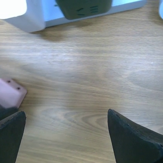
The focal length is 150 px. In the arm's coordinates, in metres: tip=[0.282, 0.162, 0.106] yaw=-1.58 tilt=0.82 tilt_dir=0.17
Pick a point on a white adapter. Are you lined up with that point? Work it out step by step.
White adapter: pixel (10, 9)
Where the gripper would land if lowered straight down: (78, 103)
Gap right in the picture ~ -0.051 m
Gap up in the picture ~ 0.101 m
Picture right, in the arm's axes = (cos(yaw), sin(yaw)) = (cos(-1.58), sin(-1.58)) = (-0.009, -1.000)
Picture up, in the arm's axes = (-sin(yaw), cos(yaw)) = (1.000, -0.009)
Move = gap right * picture right + gap up * picture up = -0.051 * (-0.009, -1.000) + 0.101 * (1.000, -0.009) = (0.101, 0.050) m
Target = tip + move = (0.282, 0.162) + (0.101, 0.050) = (0.383, 0.212) m
Distance to move = sqrt(0.101**2 + 0.050**2) = 0.113 m
Lined up (within 0.02 m)? 0.113 >= 0.02, so no
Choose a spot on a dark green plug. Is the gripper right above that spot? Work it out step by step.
Dark green plug: pixel (84, 7)
Where the gripper would land if lowered straight down: (78, 103)
Gap right in the picture ~ 0.017 m
Gap up in the picture ~ 0.107 m
Picture right, in the arm's axes = (cos(yaw), sin(yaw)) = (cos(-1.58), sin(-1.58)) = (-0.009, -1.000)
Picture up, in the arm's axes = (-sin(yaw), cos(yaw)) = (1.000, -0.009)
Move = gap right * picture right + gap up * picture up = 0.017 * (-0.009, -1.000) + 0.107 * (1.000, -0.009) = (0.107, -0.018) m
Target = tip + move = (0.282, 0.162) + (0.107, -0.018) = (0.389, 0.144) m
Distance to move = sqrt(0.107**2 + (-0.018)**2) = 0.109 m
Lined up (within 0.02 m)? 0.109 >= 0.02, so no
